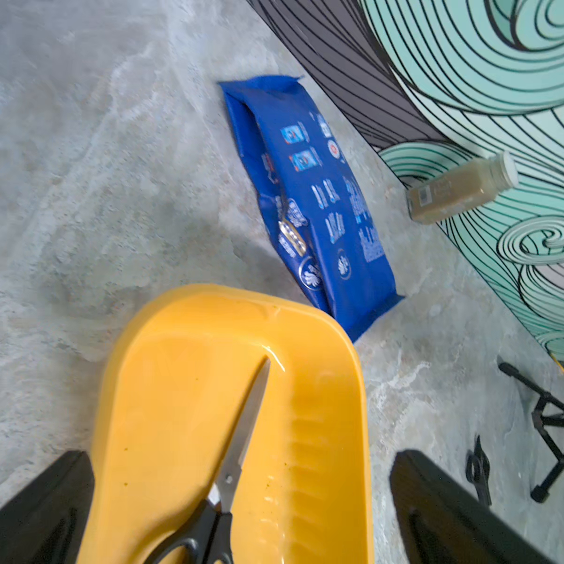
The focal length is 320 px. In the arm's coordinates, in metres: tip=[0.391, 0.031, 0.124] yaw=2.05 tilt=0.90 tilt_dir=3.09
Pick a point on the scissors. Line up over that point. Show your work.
Scissors: at (205, 531)
Where the gripper would land: (138, 426)
Error right in the picture ≈ 0.040 m
Error up in the picture ≈ -0.056 m
Picture right, in the arm's axes = (cos(yaw), sin(yaw)) = (cos(2.05), sin(2.05)) = (-0.461, 0.887)
Picture up, in the arm's axes = (-sin(yaw), cos(yaw)) = (-0.887, -0.461)
Move = error right × picture right + error up × picture up = 0.040 × (-0.461, 0.887) + (-0.056) × (-0.887, -0.461) = (0.031, 0.061) m
New position = tip + move = (0.391, 0.031) + (0.031, 0.061) = (0.422, 0.092) m
Distance to move = √(0.031² + 0.061²) = 0.068 m
Lined up to begin with (within 0.02 m)? 0.068 ≥ 0.02, so no
